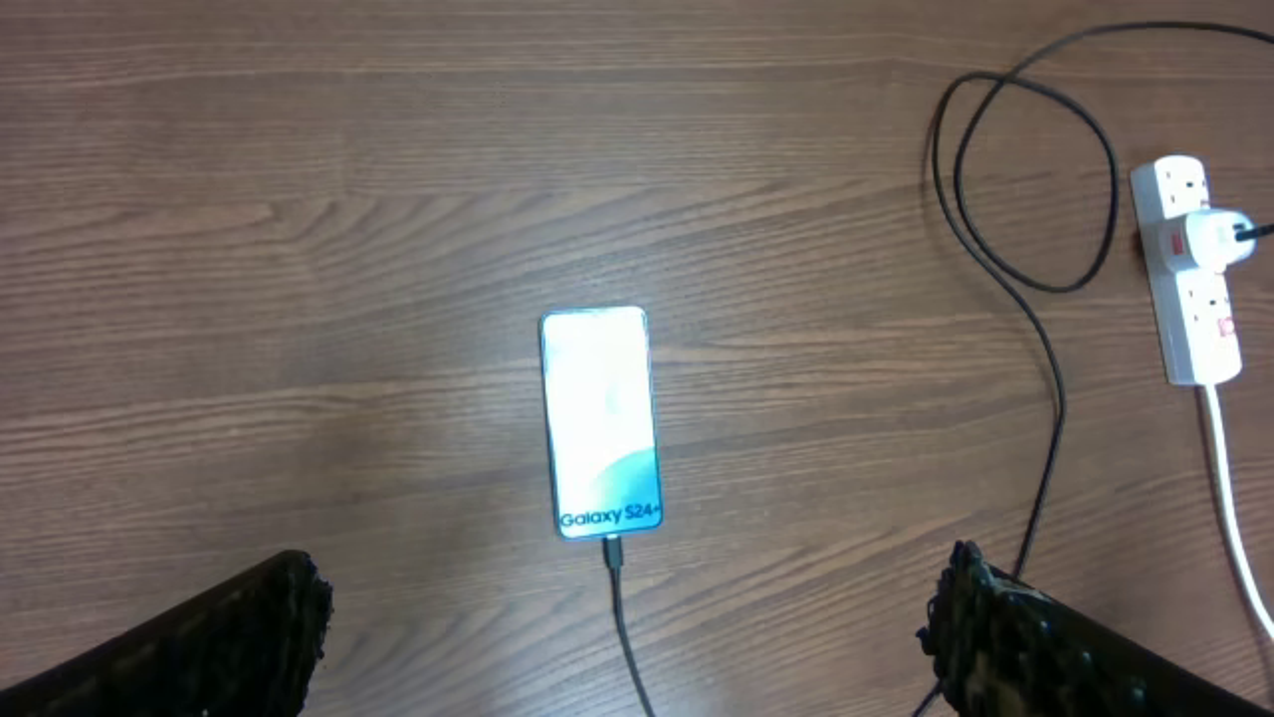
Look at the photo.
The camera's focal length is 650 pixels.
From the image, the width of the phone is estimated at 74 mm.
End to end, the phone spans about 157 mm.
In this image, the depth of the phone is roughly 456 mm.
